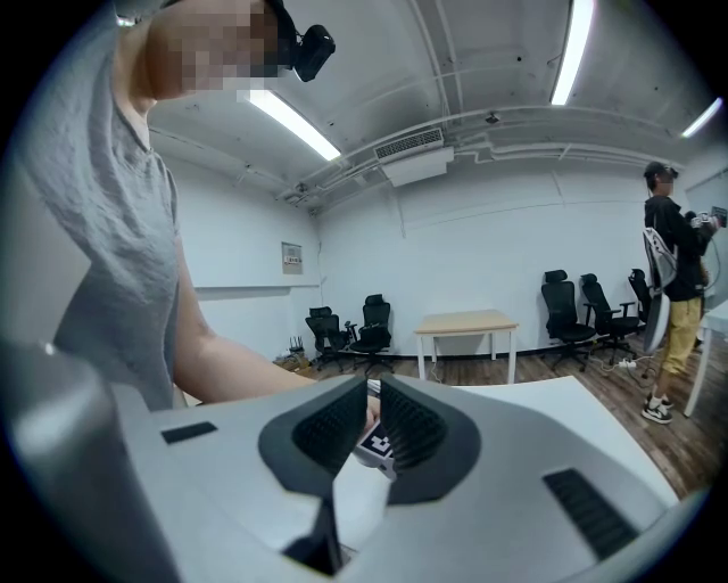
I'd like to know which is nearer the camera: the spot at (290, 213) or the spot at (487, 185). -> the spot at (487, 185)
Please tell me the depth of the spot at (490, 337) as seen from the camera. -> 1.97 m
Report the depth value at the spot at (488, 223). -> 1.98 m
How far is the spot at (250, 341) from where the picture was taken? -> 1.99 m
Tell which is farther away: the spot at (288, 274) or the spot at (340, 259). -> the spot at (340, 259)
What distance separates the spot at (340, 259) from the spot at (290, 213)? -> 1.20 m
